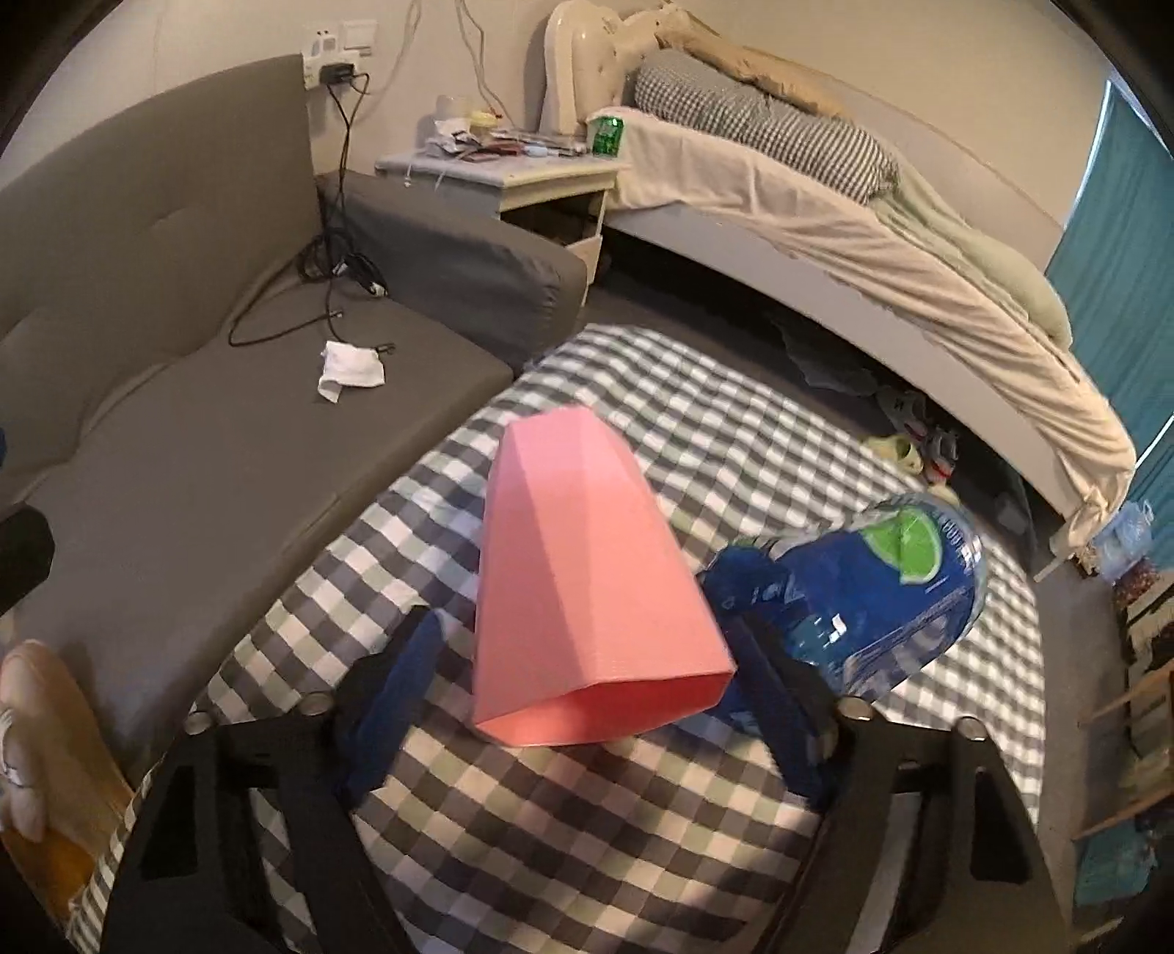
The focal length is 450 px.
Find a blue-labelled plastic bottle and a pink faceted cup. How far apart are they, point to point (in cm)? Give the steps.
Blue-labelled plastic bottle: at (866, 588), depth: about 10.8 cm
Pink faceted cup: at (588, 580), depth: about 9.6 cm
Difference in the image plane: about 7.9 cm
Depth difference = 10.8 - 9.6 = 1.2 cm
Straight-line distance = sqrt(difference in the image plane^2 + depth difference^2) = sqrt(7.9^2 + 1.2^2) = 8.0 cm
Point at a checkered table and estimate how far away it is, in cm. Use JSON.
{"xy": [661, 823], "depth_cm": 11.4}
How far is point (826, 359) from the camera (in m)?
1.372
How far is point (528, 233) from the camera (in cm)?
54.3
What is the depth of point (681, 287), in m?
1.463
